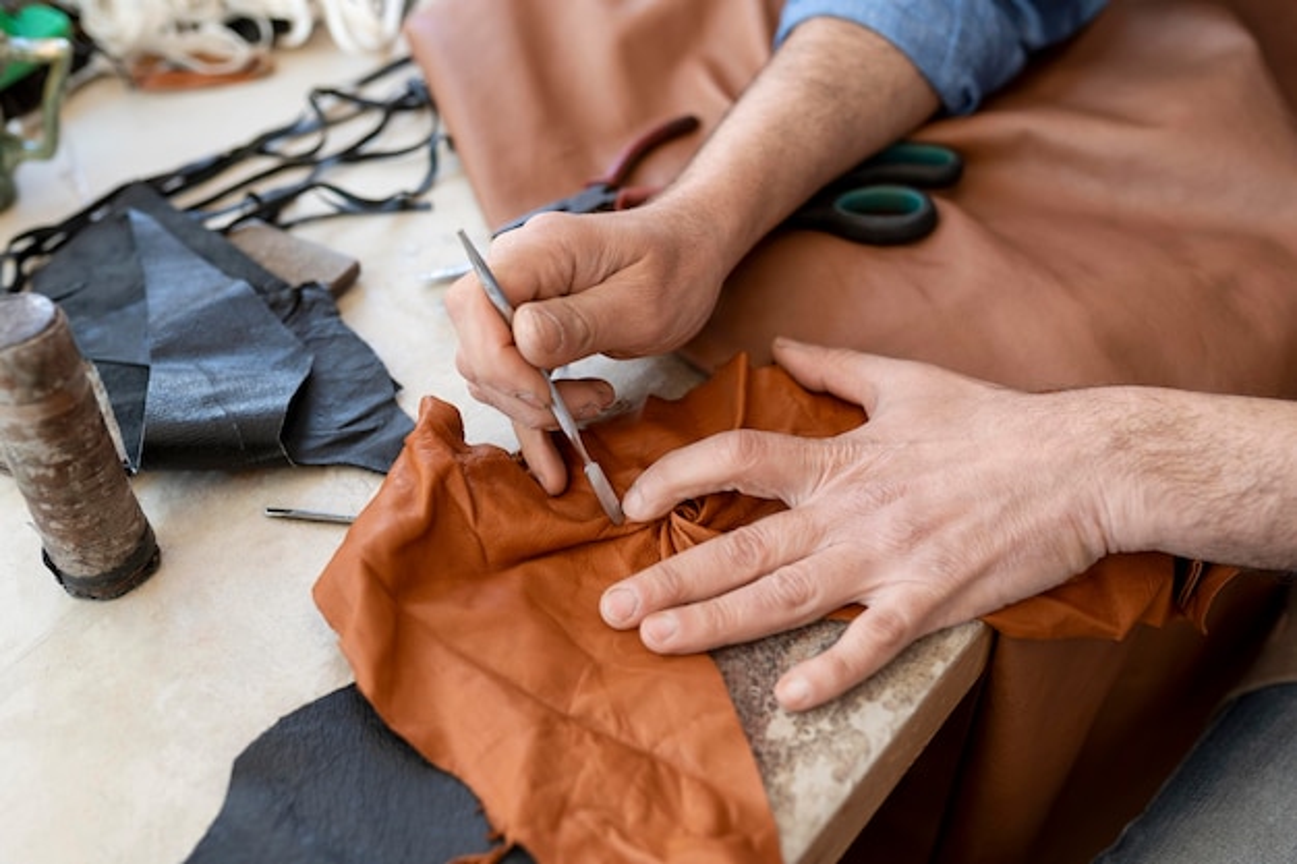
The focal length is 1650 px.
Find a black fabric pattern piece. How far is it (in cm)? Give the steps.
Position in the image: (216, 347)
Endpoints: (59, 251), (394, 458)
Size in pixels = √((394 - 59)² + (458 - 251)²) = 394 px
Real size ≈ 16.0 cm
Depth = focal length × real size / size in pixels = 1650 × 16.0 / 394 = 67.0 cm
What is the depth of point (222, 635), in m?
0.580
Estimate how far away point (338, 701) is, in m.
0.546
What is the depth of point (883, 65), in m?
0.739
